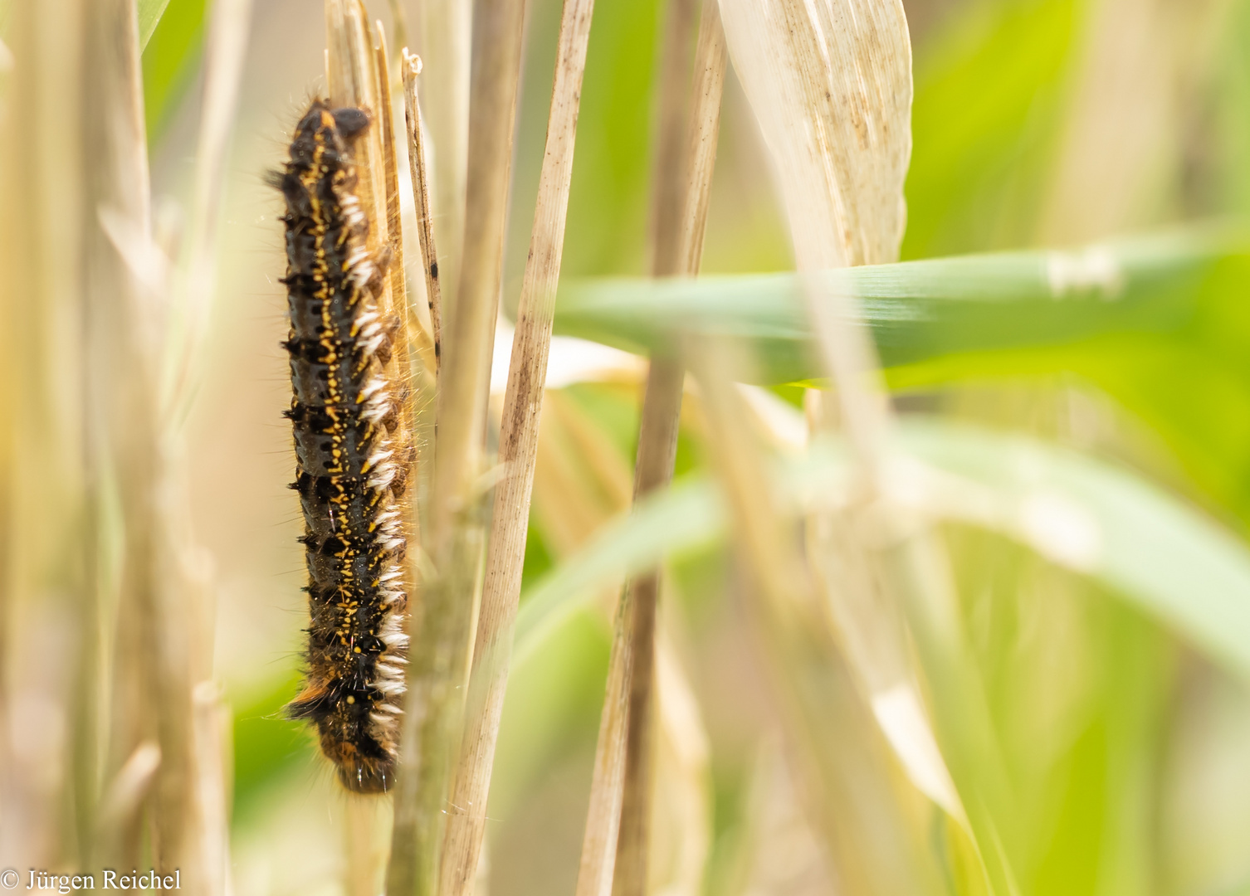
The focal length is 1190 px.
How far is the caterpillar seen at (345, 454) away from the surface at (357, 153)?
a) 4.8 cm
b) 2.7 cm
b
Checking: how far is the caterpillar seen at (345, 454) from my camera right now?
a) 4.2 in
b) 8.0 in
a
